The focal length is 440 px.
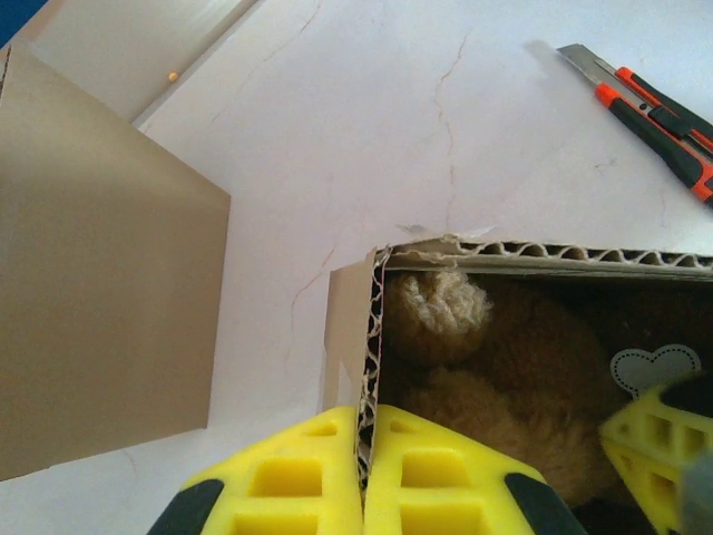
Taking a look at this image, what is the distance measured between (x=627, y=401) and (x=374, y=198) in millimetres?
277

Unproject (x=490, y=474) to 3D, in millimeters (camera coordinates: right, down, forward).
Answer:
(20, 31, 64)

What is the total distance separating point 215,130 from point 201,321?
214mm

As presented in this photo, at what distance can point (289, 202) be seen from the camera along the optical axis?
0.433 m

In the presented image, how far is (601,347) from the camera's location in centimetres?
19.1

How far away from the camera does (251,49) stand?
19.19 inches

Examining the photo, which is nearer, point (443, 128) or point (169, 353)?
point (169, 353)

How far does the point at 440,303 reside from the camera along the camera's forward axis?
16.8cm

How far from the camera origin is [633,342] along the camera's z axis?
0.606ft

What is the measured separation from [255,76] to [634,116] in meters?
0.369

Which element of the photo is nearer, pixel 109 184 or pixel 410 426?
pixel 410 426

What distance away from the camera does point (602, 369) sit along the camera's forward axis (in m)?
0.183

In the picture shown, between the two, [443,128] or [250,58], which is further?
[250,58]

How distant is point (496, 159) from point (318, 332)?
221 millimetres

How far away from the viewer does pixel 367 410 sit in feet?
0.238

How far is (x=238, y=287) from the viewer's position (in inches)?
16.86

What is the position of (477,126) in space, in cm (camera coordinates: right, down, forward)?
(10.9, -12.7, 39.6)
